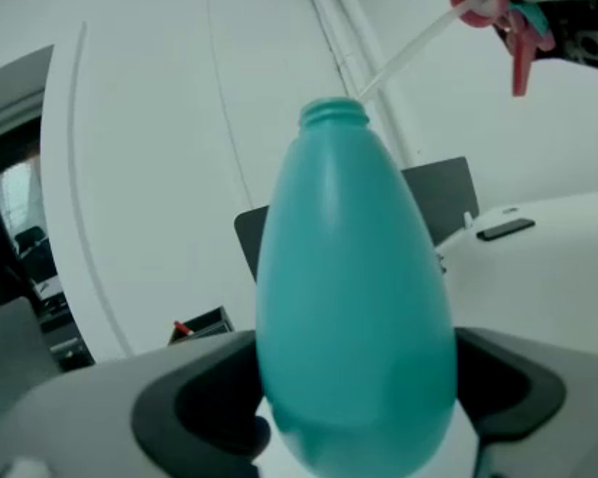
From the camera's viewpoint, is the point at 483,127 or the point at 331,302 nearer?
the point at 331,302

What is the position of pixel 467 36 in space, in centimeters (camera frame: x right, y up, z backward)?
(58.2, 76.7, -45.5)

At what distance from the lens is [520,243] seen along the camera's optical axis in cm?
34.4

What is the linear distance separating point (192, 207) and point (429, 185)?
654 mm

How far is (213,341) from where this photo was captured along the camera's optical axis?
0.087 metres

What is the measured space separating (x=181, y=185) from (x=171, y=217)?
87mm

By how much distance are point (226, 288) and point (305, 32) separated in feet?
3.340

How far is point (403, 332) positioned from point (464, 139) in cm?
94.9

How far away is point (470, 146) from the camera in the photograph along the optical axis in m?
0.640

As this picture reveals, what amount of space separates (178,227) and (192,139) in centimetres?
24.4

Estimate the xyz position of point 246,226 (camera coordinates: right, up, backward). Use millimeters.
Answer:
(-91, 22, -383)

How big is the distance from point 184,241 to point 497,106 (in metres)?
1.114

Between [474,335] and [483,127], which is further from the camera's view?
[483,127]

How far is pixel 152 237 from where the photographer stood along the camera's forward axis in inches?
21.14

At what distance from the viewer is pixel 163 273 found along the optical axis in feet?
1.790

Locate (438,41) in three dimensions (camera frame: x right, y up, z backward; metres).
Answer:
(0.509, 0.798, -0.547)

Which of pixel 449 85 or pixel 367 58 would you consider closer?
pixel 449 85

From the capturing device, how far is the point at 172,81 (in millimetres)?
540

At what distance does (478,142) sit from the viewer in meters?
0.605

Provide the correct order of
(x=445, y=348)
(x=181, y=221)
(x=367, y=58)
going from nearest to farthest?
(x=445, y=348), (x=181, y=221), (x=367, y=58)

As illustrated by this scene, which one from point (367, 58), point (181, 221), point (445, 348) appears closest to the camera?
point (445, 348)

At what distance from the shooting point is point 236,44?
23.95 inches

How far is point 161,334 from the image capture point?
535mm
